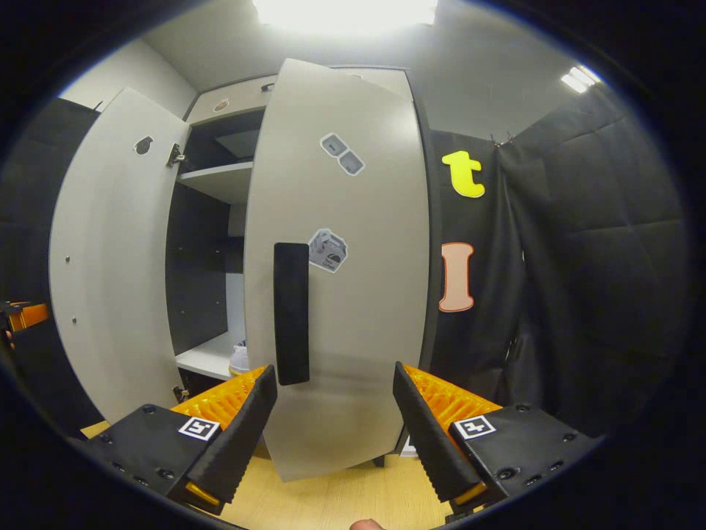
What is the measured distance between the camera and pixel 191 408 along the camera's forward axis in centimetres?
6.9

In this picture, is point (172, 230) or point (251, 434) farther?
point (172, 230)

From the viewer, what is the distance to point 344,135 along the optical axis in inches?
11.22

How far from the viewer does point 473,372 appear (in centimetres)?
87.0

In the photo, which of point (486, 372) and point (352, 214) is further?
point (486, 372)

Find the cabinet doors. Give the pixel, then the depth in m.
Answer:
[341, 294], 0.278 m

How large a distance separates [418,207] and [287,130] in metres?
0.222

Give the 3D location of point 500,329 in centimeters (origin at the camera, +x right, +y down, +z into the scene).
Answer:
(67.7, 32.2, 87.1)

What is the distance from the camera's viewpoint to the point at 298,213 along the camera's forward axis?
0.268 metres

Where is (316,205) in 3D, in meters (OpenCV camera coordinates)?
(-0.043, -0.083, 0.273)

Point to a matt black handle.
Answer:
(290, 313)

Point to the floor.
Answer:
(334, 500)

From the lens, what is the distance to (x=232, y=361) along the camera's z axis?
0.352m

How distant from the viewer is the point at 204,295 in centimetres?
49.6

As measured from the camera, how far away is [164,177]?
308mm

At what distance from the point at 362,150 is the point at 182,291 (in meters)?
0.475

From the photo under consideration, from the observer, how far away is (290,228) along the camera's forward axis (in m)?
0.265

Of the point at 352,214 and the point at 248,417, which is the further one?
the point at 352,214

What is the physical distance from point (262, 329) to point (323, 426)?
7.98 inches

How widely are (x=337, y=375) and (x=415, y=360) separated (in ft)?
0.368
